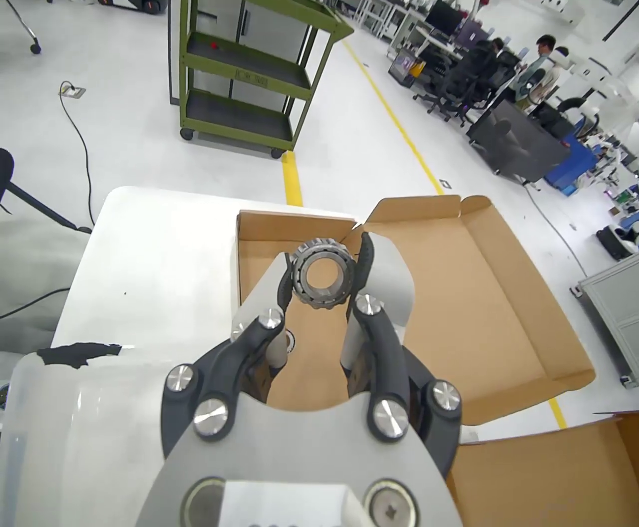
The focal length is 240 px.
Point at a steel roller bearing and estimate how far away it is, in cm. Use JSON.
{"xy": [316, 249], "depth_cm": 12.0}
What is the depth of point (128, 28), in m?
1.749
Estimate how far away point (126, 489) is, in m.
0.216
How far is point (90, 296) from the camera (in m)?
0.299
